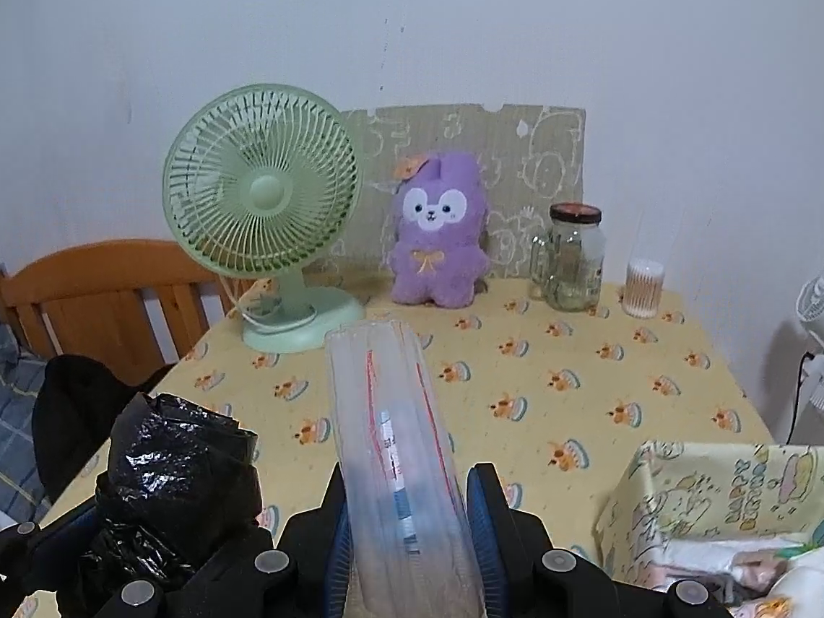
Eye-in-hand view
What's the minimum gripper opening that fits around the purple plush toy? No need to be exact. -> Approximately 5 inches.
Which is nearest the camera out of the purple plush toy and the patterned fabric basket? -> the patterned fabric basket
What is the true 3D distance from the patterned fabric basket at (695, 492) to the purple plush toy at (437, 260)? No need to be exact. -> I get 17 inches.
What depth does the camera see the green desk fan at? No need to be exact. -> Depth: 15 inches.
